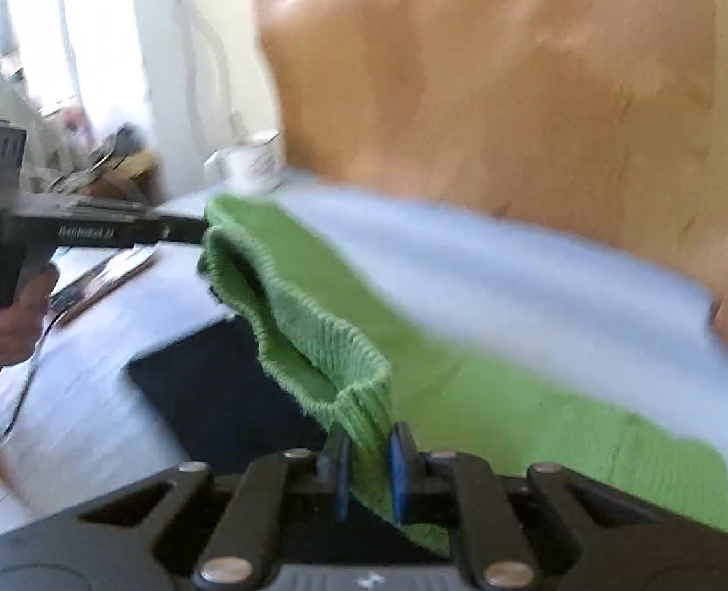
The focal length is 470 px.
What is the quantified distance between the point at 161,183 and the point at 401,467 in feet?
3.12

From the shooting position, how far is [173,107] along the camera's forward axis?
85.1 cm

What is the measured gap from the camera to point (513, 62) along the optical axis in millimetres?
507

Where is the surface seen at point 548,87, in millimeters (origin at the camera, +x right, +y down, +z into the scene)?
(216, -248, 496)

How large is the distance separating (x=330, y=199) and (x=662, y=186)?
1.526ft

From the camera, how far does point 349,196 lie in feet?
2.36

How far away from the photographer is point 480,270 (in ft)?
1.63

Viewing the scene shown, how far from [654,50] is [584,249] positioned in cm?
25.4

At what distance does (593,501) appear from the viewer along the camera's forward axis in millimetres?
73

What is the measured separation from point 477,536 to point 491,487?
19 millimetres

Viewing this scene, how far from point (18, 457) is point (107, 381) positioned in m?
0.11

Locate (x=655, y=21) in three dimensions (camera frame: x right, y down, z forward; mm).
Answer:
(302, -291, 368)

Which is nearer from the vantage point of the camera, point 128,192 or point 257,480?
point 257,480

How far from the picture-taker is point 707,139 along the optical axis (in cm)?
38.8

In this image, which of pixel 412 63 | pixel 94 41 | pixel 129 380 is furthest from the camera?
pixel 94 41

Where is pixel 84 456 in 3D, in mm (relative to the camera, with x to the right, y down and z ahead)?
(-208, 117, 295)

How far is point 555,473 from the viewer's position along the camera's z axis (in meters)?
0.08

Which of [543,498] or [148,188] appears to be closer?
[543,498]

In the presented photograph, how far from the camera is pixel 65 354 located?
1.348ft

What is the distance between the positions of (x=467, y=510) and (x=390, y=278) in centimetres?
42.7

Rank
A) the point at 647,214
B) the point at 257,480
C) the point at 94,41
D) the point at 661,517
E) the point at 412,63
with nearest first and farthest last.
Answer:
the point at 661,517
the point at 257,480
the point at 647,214
the point at 412,63
the point at 94,41

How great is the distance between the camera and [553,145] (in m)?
0.53
